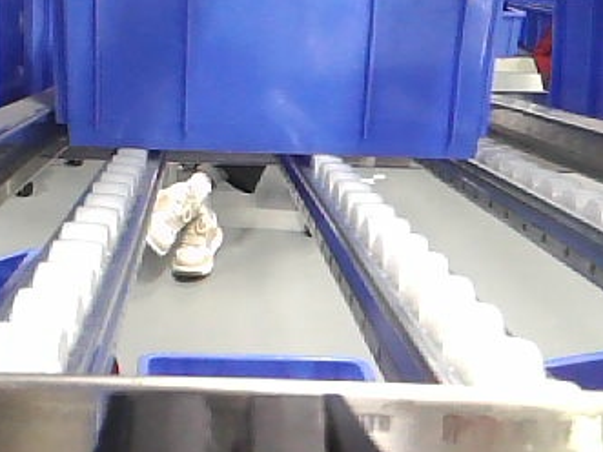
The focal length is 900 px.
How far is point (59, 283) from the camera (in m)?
0.360
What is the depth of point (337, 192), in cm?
57.8
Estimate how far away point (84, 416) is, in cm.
20.0
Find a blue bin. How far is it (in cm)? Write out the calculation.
Position in the image: (246, 31)
Edge pixels: (56, 22), (490, 43)
Apparent size = √((490 - 56)² + (43 - 22)²) = 435 px
Real size ≈ 32.1 cm
Depth = focal length · real size / apparent size = 900 · 32.1 / 435 = 66.4 cm
